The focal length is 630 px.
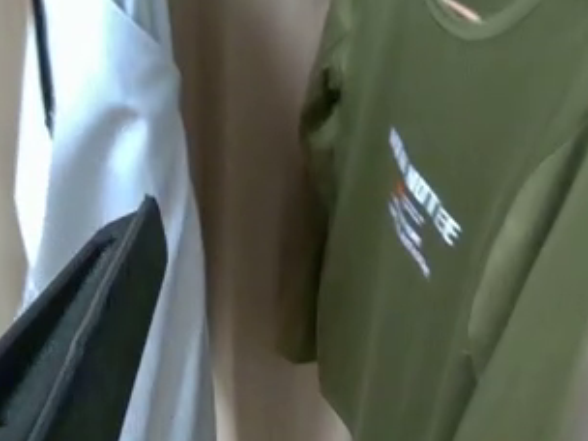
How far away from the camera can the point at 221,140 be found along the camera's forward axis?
81.4cm

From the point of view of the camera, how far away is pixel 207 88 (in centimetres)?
78.4

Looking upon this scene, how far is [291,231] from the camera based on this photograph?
0.861 m

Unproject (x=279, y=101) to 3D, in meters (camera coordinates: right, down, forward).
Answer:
(-0.015, -0.142, 0.772)

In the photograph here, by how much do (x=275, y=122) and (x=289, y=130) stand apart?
0.062 feet

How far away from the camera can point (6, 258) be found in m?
1.051

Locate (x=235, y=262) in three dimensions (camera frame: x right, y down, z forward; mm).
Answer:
(-82, 61, 912)

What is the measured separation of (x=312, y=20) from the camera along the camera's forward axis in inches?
28.03

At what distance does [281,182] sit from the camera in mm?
826

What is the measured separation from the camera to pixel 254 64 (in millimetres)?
755

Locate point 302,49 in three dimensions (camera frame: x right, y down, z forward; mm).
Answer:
(12, -195, 734)

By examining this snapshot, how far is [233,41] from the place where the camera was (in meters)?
0.749

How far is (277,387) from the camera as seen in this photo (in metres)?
1.022
